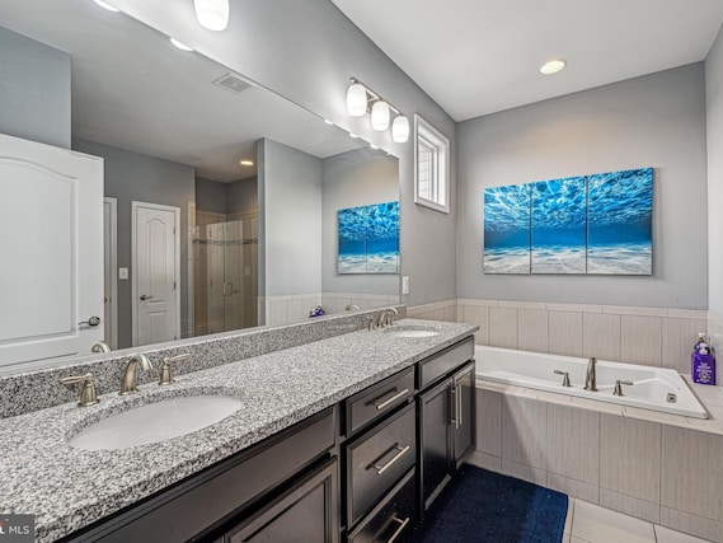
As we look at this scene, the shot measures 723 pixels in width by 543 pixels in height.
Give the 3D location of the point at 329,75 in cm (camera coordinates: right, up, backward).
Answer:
(-17, 101, -184)

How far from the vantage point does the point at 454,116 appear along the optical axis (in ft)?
10.5

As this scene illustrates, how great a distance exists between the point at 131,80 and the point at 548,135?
292 cm

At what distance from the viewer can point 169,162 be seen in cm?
116

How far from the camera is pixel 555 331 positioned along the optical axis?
290cm

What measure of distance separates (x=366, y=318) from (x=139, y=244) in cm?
132

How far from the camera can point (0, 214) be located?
2.62ft

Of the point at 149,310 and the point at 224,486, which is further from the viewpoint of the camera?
the point at 149,310

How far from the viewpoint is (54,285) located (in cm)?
90

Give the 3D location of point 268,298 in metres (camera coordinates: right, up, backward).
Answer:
(-0.40, -0.12, -1.54)

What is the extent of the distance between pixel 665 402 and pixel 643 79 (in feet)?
7.20

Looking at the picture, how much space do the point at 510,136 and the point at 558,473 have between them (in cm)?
252

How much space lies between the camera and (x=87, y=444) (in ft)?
2.60

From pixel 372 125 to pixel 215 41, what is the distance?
1064mm

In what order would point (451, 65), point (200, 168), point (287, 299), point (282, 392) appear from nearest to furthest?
point (282, 392), point (200, 168), point (287, 299), point (451, 65)

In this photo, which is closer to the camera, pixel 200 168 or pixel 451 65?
pixel 200 168

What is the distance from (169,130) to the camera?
1.17 m

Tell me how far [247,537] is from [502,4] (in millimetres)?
2454

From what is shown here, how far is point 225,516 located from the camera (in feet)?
2.38

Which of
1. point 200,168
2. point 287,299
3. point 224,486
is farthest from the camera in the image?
point 287,299

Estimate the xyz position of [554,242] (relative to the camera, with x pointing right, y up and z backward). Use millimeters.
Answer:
(1526, 230, -2862)

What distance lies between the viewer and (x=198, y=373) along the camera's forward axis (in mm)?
1171

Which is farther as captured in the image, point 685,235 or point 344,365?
point 685,235
